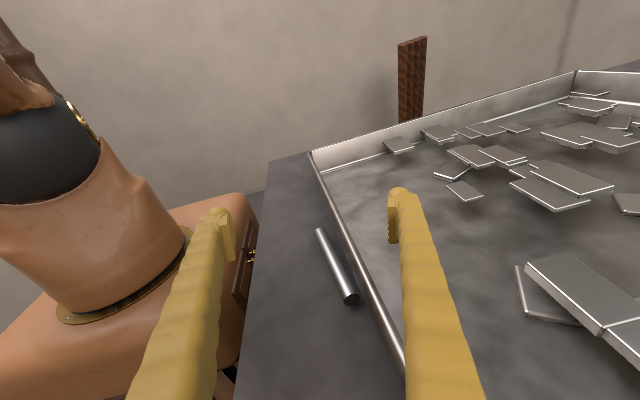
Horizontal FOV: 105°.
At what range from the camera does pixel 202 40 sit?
5.233ft

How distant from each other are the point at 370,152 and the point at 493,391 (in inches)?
16.46

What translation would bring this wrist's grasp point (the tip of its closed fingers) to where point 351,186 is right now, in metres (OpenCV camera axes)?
(0.066, -0.041, 0.213)

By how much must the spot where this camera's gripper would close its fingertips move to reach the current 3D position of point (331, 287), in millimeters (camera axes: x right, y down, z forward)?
(22, 83, 48)

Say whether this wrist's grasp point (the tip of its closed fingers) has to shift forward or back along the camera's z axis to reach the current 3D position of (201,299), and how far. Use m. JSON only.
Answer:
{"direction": "back", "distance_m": 0.127}

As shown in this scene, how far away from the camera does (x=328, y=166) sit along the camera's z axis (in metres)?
0.52

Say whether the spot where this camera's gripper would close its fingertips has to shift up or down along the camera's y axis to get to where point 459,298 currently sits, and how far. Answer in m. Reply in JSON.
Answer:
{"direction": "down", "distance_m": 0.075}

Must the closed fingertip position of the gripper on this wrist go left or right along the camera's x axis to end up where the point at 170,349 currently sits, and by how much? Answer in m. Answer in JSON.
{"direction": "left", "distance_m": 0.040}

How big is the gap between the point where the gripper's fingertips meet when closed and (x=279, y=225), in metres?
0.19

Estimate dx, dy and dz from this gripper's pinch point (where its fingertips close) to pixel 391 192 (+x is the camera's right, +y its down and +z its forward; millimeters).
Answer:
(71, -23, -18)

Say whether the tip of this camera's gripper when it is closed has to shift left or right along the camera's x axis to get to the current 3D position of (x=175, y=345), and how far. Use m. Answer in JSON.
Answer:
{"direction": "left", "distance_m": 0.040}

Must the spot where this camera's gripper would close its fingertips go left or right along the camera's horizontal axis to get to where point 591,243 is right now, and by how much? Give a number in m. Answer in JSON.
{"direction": "right", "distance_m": 0.277}

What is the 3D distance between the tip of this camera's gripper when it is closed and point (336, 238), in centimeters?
12.5

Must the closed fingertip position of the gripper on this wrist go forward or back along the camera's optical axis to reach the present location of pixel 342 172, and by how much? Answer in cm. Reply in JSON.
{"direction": "forward", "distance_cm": 26.8}

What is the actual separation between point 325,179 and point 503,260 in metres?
0.32

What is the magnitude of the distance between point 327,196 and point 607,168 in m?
0.37

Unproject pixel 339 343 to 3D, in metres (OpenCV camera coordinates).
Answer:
(0.018, 0.132, 0.227)

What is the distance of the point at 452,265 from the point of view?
261 mm

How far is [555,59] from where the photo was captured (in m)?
1.92

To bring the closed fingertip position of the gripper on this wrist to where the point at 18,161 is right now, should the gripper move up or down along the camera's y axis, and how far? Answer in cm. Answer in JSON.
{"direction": "up", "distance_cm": 5.8}
